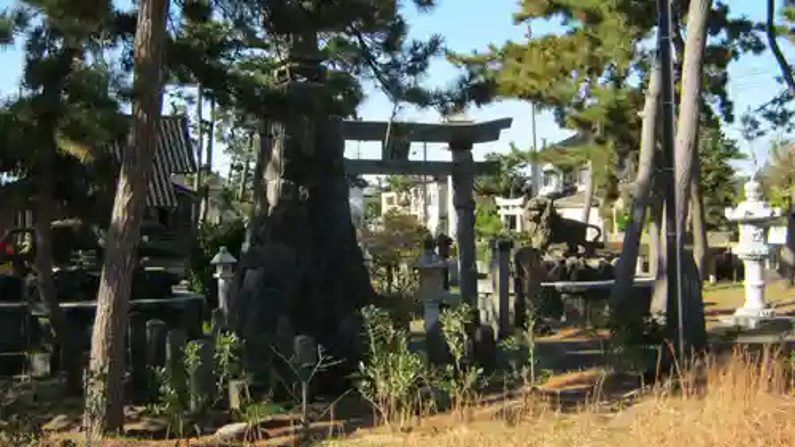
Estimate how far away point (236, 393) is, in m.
7.605
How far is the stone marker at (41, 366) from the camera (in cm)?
1027.3
